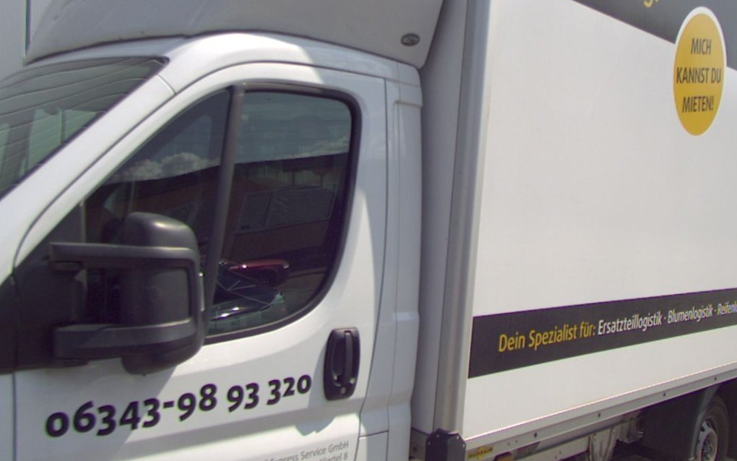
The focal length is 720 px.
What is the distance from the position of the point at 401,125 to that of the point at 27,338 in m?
2.12

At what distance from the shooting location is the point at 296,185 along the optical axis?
7.20 ft

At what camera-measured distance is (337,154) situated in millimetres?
2066

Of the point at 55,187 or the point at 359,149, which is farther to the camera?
the point at 359,149

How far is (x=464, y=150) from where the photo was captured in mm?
2467

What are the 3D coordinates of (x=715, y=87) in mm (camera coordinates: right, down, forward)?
(1740, -691, 3556)

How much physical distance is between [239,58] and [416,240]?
3.17 ft

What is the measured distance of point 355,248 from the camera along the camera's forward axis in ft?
7.28

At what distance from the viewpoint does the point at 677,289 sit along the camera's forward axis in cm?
344

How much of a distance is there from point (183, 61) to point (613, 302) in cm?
201

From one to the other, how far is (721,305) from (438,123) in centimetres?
224

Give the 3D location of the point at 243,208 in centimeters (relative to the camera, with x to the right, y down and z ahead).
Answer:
(-33, -6, 192)

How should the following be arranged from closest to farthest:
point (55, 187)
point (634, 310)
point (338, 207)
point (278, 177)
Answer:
1. point (55, 187)
2. point (278, 177)
3. point (338, 207)
4. point (634, 310)

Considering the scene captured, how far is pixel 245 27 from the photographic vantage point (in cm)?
206

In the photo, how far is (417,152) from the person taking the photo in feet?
8.71

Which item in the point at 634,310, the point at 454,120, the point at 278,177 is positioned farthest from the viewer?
the point at 634,310

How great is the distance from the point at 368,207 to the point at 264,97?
0.45 metres

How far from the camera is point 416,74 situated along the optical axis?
2.46 metres

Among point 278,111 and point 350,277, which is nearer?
point 278,111

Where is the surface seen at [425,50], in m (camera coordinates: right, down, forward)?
(0.20, -0.60, 2.48)

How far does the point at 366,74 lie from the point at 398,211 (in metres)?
0.44

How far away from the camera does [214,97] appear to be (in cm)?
196
